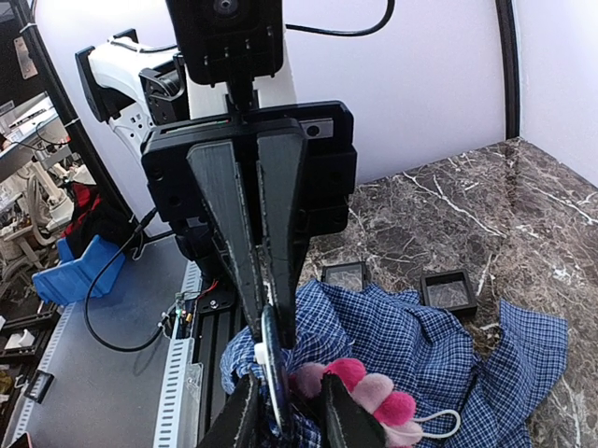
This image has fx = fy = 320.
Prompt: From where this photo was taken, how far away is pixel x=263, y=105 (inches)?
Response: 5.6 inches

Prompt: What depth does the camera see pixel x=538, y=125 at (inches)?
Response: 22.7 inches

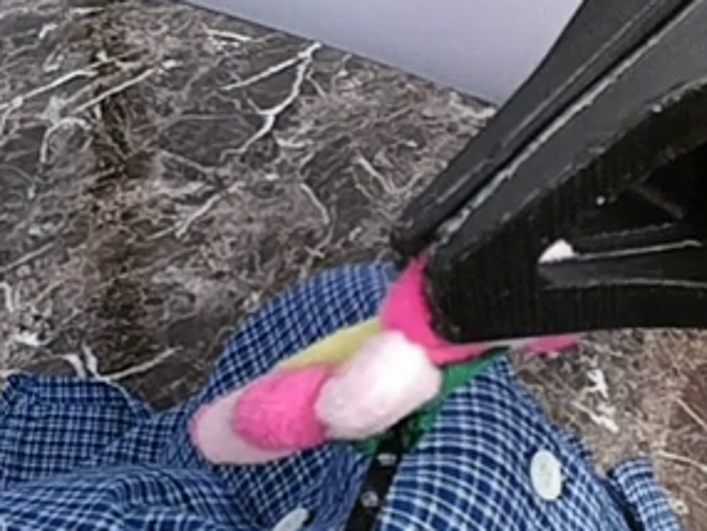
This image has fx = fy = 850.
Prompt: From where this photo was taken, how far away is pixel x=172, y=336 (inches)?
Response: 16.9 inches

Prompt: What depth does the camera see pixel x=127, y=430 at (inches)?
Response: 14.6 inches

